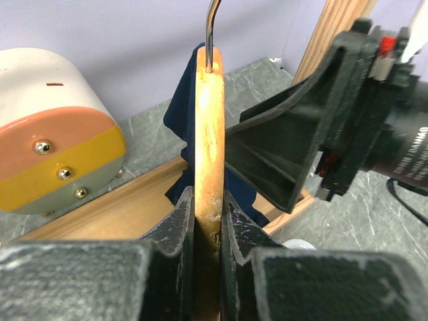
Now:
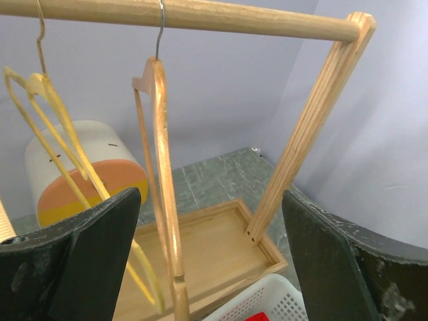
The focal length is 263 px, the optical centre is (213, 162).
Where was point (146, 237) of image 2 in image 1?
[138, 193]
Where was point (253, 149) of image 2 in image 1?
[272, 59]
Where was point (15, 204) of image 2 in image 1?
out of view
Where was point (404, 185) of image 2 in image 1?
out of view
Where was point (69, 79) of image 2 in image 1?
out of view
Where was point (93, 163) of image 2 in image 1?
[21, 120]
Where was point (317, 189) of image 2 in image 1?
hidden
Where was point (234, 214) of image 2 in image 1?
hidden
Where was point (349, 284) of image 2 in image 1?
on the gripper
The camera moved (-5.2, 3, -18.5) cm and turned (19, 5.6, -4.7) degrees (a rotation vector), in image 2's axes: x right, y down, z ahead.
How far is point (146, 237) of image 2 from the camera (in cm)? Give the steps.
In image 1: (138, 193)
Lens distortion: small
With the camera's turn undone = (138, 193) rotated by (-19, -5.6, 4.7) degrees = (93, 283)
Parallax in x = 93 - 146 = -53 px
Pixels from centre = 93 - 213 = -120 px
Depth = (focal length * move right - pixels from centre * move ahead) / parallax = (263 * (-5.2) - (-120) * (-18.5)) / (-53) = (-1367.6 - 2220) / (-53) = -3587.6 / (-53) = 67.7 cm
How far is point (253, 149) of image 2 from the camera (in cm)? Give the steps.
In image 1: (272, 59)
Lens distortion: small
With the camera's turn undone = (272, 59) rotated by (-19, -5.6, 4.7) degrees = (246, 156)
Parallax in x = 246 - 253 = -7 px, too small to triangulate
Depth by eye ≈ 109.8 cm
